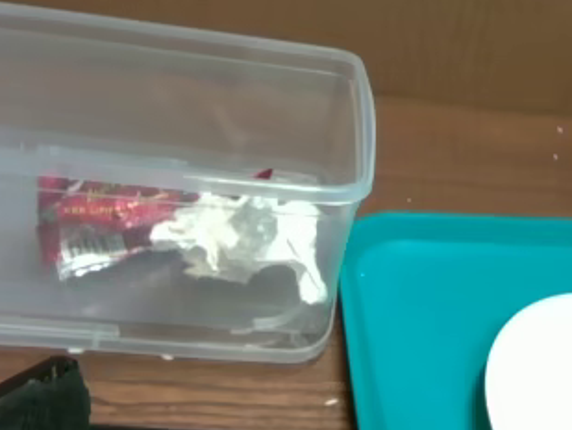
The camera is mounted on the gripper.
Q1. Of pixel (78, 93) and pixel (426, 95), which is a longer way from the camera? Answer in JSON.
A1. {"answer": "pixel (426, 95)"}

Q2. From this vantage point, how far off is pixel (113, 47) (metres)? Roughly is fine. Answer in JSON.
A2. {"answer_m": 0.41}

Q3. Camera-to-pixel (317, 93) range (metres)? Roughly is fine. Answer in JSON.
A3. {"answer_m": 0.41}

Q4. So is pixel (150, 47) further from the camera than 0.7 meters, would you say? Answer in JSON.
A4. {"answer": false}

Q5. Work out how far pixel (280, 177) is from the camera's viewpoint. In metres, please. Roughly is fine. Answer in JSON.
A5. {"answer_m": 0.45}

